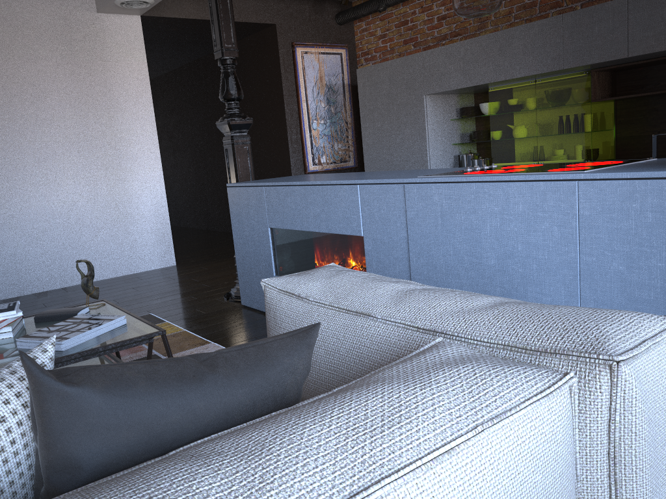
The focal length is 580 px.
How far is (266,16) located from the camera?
246 inches

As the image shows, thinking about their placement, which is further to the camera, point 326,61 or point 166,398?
point 326,61

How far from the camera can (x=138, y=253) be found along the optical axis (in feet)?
18.5

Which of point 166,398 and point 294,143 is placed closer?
point 166,398

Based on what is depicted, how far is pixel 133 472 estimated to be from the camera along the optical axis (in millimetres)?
655

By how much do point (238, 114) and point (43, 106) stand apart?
7.00 ft

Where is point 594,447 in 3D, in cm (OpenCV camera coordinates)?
(40, 29, 87)

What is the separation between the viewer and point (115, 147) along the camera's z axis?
5410 millimetres

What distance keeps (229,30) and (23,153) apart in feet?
7.54

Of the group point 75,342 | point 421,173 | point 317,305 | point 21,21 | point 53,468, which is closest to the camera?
point 53,468

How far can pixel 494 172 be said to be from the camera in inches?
89.0

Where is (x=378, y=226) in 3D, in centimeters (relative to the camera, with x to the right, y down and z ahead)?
(21, -12, 267)

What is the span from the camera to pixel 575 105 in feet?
14.9

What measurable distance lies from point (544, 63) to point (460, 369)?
4.11 meters

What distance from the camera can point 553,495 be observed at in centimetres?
77

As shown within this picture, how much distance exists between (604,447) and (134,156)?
5.33m

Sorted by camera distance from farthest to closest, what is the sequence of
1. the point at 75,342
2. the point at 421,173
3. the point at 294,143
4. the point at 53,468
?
the point at 294,143 → the point at 421,173 → the point at 75,342 → the point at 53,468

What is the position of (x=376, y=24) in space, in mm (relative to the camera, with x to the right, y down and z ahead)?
(500, -2647, 6664)

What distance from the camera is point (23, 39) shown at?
16.0 ft

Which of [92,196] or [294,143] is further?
[294,143]

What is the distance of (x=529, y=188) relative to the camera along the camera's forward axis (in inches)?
78.5

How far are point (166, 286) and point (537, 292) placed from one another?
3.51 m

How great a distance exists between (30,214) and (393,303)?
15.4 feet
